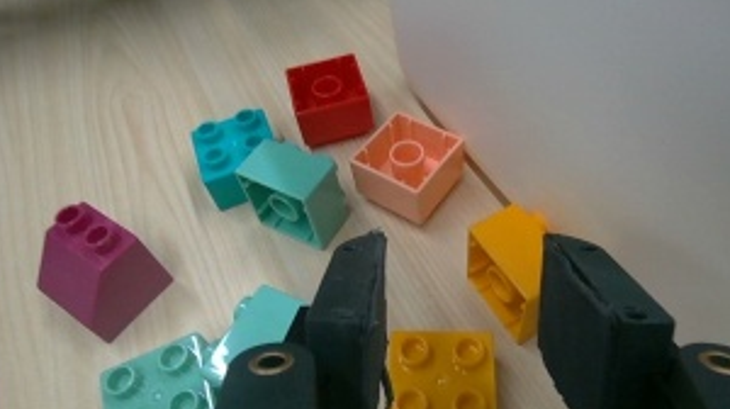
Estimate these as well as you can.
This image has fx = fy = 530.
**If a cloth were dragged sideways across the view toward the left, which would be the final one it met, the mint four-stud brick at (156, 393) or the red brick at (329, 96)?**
the mint four-stud brick

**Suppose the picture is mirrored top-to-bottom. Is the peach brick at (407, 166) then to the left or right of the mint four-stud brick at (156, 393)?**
right

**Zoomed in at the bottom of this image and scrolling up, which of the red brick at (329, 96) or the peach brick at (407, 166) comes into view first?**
the peach brick

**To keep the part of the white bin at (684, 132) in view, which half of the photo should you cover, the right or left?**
left

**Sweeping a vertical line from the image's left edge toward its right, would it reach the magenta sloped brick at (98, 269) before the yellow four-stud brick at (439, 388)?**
yes

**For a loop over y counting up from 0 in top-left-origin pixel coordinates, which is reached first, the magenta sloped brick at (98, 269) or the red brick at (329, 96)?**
the red brick

